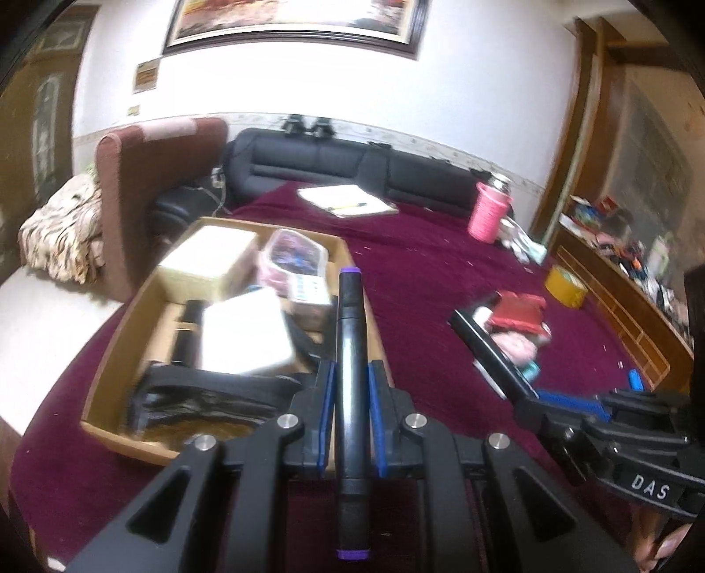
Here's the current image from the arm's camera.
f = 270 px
Q1. Find the real distance, not the image one, between point column 397, row 113 and point column 510, row 338.
A1. 1.694 meters

Q2. How far do you reckon point column 292, row 314 is from point column 376, row 322?
A2. 0.102 meters

Q3. Compute the depth of point column 287, row 461 in camera coordinates.
A3. 0.066 meters

Q4. Let me know the depth of point column 376, row 322.
A4. 0.300 meters

Q5. What depth does the camera see point column 510, row 338 at?
A5. 0.252 meters

Q6. Judging from the image, how far is point column 287, row 461 from point column 401, row 417?
A6. 0.040 meters

